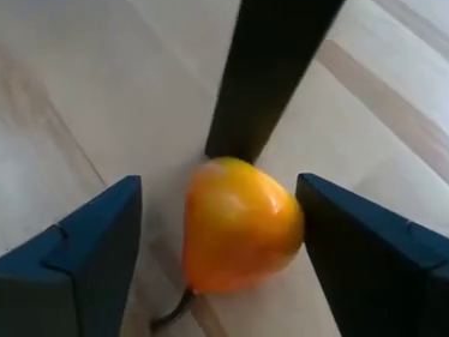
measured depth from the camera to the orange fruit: 0.09 meters.
